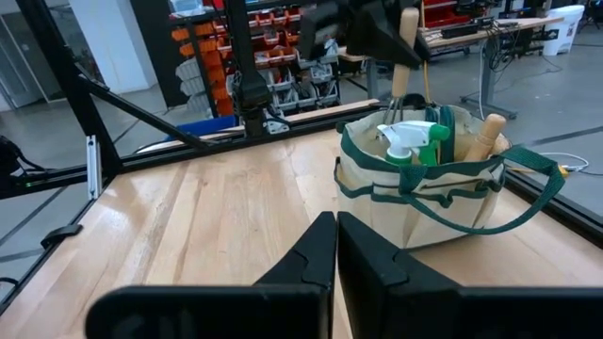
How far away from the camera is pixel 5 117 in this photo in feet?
17.302

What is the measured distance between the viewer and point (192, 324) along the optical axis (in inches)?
1.38

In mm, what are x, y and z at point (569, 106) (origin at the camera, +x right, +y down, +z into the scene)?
(2426, -594, 2737)

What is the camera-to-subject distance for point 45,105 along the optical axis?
17.412ft

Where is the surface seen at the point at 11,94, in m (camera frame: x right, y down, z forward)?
(-4.803, -1.280, 4.977)

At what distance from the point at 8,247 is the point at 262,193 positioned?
2609 mm

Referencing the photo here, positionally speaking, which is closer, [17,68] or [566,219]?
[566,219]

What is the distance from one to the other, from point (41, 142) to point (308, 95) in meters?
3.663

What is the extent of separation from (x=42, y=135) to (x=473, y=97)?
5471 mm

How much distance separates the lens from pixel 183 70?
264.6 cm

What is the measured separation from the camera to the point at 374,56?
13.32 inches

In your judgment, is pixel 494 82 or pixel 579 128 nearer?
pixel 579 128

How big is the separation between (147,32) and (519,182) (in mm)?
4263

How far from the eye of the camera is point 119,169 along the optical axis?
2.446 feet

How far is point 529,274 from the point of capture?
32.6cm

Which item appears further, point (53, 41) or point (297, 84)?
point (297, 84)

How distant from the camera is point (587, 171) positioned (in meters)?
1.877
